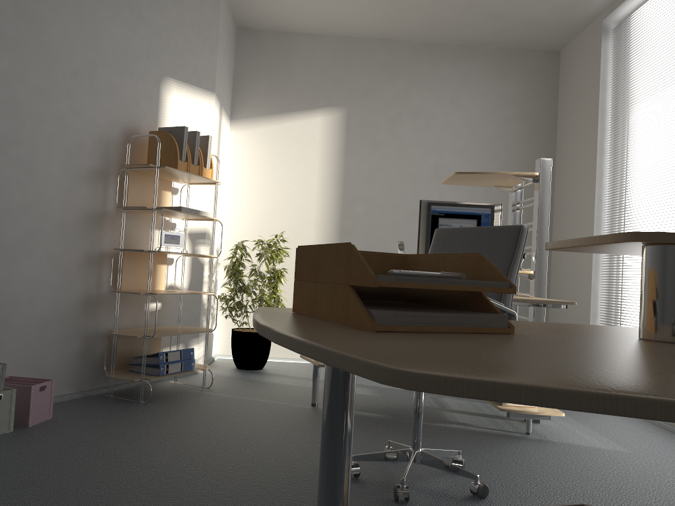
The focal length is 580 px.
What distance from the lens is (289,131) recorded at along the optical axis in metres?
5.31

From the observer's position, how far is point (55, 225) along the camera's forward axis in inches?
128

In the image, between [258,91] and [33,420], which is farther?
[258,91]

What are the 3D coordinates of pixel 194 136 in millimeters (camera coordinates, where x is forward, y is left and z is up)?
(3774, 926, 755)

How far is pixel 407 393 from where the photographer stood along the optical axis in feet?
13.4

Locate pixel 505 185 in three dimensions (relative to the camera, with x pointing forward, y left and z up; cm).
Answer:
(389, -112, 45)

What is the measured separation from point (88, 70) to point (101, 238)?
0.98 meters

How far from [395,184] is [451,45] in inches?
54.7

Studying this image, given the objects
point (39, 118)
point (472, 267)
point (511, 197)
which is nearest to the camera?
point (472, 267)

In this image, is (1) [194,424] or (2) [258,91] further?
(2) [258,91]

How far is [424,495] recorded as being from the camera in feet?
7.12

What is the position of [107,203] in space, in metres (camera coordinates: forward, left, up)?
(3.57, 1.40, 0.30)

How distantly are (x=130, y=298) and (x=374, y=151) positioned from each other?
2590 mm

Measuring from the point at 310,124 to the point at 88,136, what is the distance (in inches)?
90.5

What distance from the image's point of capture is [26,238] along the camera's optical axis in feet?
10.1

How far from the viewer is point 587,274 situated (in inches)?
182

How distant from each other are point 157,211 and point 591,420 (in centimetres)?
293

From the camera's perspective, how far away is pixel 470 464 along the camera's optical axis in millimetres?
2581

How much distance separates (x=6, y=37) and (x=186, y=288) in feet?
6.48

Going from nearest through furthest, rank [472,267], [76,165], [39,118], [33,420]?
[472,267], [33,420], [39,118], [76,165]

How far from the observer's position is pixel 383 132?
534 cm

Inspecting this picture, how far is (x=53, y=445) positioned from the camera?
2514 mm
